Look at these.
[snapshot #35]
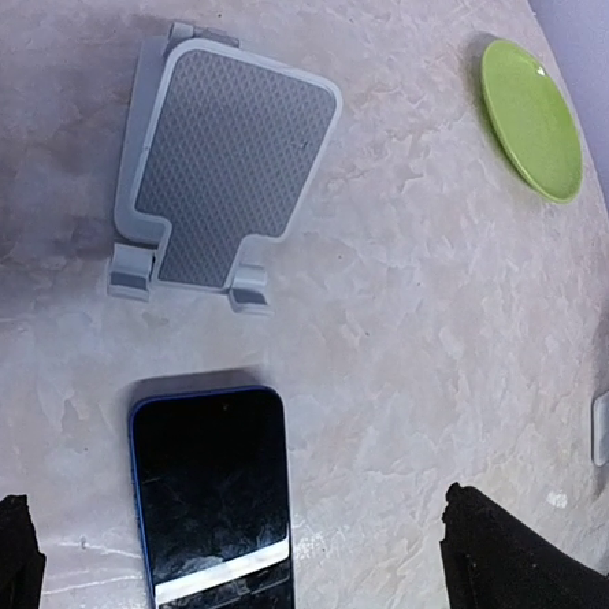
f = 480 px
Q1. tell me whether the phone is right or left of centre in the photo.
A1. left

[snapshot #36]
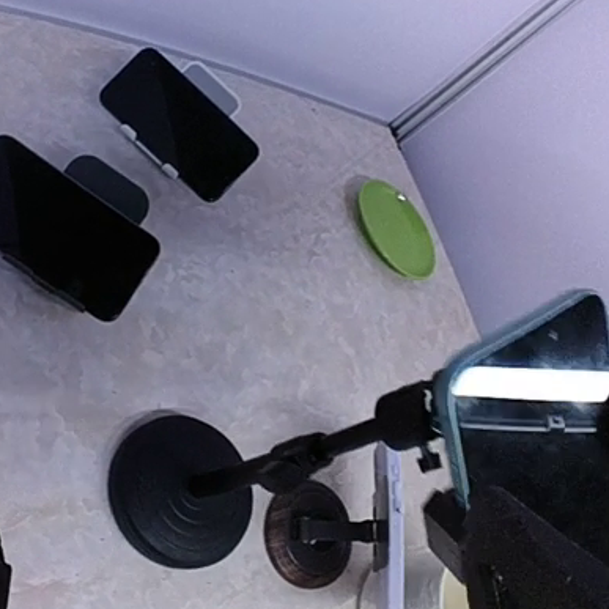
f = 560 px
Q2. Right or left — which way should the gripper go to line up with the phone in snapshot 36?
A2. left

